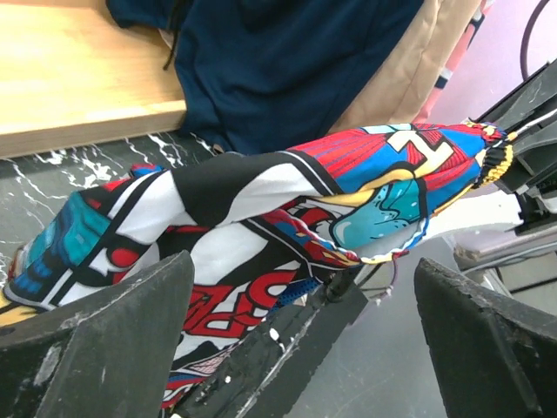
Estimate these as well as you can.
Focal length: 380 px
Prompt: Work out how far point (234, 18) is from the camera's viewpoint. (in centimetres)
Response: Approximately 53.2 centimetres.

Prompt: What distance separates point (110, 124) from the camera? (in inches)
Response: It's about 19.6 inches away.

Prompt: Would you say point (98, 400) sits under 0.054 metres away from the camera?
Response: No.

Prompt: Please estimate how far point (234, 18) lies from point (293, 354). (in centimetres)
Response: Estimated: 48.4 centimetres.

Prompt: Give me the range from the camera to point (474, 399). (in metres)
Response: Its depth is about 0.090 metres.

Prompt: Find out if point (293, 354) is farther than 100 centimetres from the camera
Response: No.

